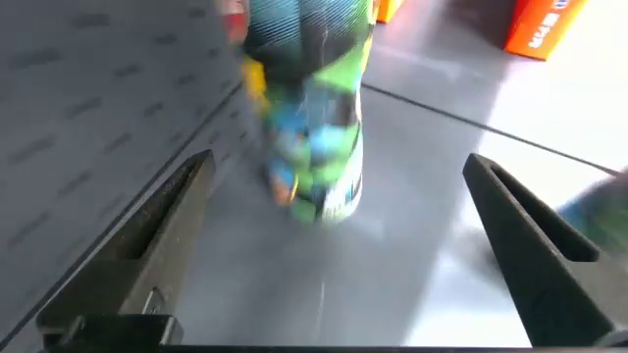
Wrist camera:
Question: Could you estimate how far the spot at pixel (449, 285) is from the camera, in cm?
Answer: approx. 20.3 centimetres

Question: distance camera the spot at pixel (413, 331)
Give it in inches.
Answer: approx. 7.5 inches

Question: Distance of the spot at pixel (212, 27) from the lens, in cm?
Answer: approx. 19.3 centimetres

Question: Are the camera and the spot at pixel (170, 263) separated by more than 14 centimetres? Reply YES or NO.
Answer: NO

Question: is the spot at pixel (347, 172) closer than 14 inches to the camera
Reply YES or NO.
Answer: YES

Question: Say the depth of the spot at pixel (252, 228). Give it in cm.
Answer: approx. 22.5 centimetres

